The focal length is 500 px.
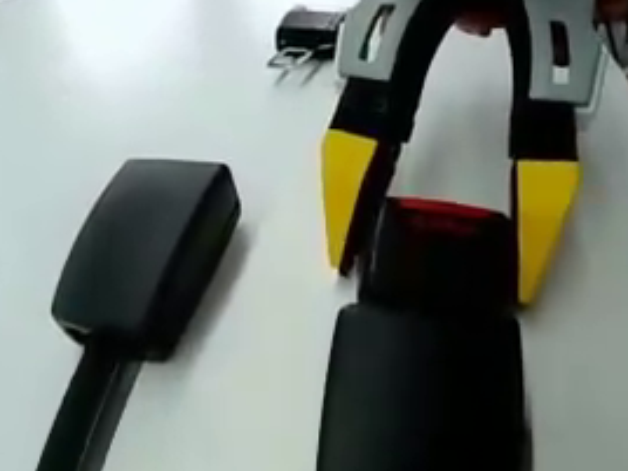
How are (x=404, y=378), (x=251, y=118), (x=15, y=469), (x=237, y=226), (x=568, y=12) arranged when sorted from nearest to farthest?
(x=404, y=378) → (x=15, y=469) → (x=568, y=12) → (x=237, y=226) → (x=251, y=118)

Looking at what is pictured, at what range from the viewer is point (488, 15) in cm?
20.0

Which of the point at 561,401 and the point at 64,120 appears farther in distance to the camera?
the point at 64,120

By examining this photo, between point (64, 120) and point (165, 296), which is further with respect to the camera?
point (64, 120)

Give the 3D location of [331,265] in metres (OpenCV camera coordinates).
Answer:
(0.006, 0.011, 0.184)

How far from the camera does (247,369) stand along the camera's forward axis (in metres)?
0.156

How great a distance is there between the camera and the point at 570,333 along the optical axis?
0.156 meters

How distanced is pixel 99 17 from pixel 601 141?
464 millimetres

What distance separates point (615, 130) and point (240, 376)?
24.7 cm

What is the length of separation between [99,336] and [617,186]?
9.30 inches

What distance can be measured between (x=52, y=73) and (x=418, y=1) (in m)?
0.302

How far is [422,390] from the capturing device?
0.106 meters

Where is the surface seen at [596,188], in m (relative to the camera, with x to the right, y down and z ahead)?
(0.135, -0.025, 0.212)

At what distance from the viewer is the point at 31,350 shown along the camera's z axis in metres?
0.165

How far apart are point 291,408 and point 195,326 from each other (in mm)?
47

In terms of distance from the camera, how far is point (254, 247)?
0.636ft

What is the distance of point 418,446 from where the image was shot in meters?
0.098

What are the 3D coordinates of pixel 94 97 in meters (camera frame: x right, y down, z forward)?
(-0.148, -0.092, 0.299)

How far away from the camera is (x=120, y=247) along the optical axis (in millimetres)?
159

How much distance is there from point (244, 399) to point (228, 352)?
0.060ft

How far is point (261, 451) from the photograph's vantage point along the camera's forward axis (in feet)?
0.445

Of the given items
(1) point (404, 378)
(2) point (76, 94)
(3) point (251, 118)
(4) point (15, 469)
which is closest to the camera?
(1) point (404, 378)

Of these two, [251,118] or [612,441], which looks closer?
[612,441]
